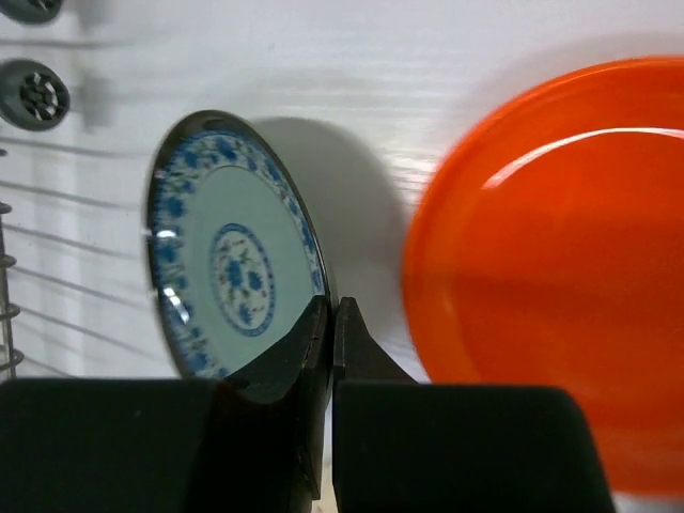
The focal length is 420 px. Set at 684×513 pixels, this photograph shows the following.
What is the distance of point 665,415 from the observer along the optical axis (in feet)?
0.491

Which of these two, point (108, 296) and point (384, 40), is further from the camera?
point (108, 296)

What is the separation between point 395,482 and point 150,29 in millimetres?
251

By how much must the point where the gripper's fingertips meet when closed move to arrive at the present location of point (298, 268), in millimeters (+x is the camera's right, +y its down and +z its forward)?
(-15, -13, 20)

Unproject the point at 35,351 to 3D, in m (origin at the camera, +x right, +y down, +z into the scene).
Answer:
(-0.229, 0.071, 0.301)

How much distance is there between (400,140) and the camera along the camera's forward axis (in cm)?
17.6

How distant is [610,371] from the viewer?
0.156 m

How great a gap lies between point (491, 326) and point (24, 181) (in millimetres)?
301

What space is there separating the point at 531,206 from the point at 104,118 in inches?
9.11

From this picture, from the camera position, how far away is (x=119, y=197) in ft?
0.797

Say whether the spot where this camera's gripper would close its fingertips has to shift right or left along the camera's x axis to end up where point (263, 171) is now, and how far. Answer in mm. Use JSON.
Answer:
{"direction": "left", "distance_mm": 29}

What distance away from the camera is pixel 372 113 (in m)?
0.178

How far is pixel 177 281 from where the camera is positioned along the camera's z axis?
0.746 ft

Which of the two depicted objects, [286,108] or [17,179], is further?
[17,179]

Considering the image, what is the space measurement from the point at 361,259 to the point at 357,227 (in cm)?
1.5

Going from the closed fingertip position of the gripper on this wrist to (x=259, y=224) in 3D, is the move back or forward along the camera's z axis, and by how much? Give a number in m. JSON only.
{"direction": "forward", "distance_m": 0.032}

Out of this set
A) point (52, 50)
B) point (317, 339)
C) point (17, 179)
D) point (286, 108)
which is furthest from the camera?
point (17, 179)

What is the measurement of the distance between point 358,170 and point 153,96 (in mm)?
123

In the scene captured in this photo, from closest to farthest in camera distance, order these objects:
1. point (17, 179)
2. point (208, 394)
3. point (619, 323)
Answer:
point (208, 394)
point (619, 323)
point (17, 179)

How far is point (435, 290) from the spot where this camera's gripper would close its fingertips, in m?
0.045

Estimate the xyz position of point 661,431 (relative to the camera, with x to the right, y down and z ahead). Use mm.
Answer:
(112, 64, 150)

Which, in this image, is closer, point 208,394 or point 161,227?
point 208,394

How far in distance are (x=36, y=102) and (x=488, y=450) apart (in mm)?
268

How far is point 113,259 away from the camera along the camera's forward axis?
25.4 centimetres

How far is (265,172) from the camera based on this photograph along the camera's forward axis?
6.56 inches

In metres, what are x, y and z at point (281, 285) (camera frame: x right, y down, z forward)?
(-0.030, 0.014, 0.179)

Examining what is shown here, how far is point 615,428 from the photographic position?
0.156 meters
